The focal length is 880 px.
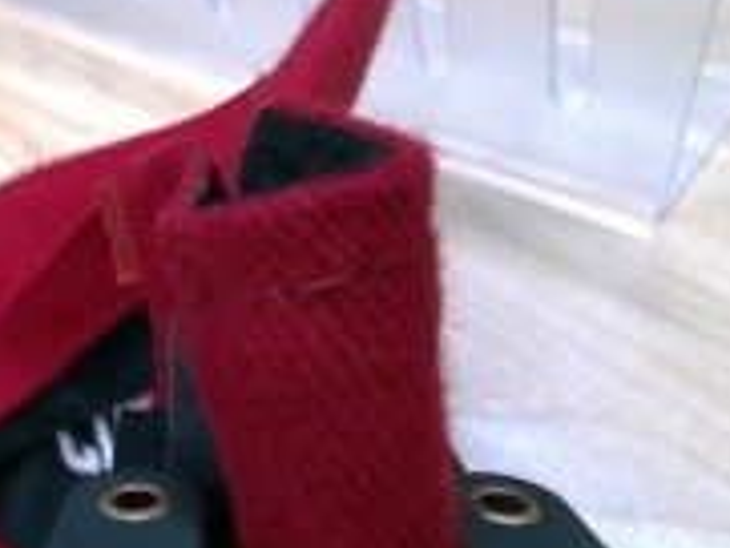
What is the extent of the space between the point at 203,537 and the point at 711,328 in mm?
181

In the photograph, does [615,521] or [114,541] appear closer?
[114,541]

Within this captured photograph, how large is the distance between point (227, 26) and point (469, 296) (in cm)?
12.4

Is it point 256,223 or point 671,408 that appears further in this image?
point 671,408

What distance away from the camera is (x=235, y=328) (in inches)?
2.43

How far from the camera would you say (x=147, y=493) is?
78mm

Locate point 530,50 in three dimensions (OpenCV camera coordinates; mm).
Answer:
(39, -55, 231)

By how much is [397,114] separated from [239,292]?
221mm

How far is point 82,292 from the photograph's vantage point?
21.7cm

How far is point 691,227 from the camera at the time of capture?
0.248 metres

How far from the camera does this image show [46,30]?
0.344 m

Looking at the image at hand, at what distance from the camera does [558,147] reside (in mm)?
249

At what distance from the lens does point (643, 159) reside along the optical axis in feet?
0.777

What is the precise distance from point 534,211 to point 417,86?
0.048 metres

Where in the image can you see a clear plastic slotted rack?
(554, 34)

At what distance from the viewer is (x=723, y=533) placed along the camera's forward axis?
0.631 ft

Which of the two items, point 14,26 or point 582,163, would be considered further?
point 14,26

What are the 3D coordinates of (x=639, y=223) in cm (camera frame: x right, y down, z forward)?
(7.0, -1.3, 25.0)
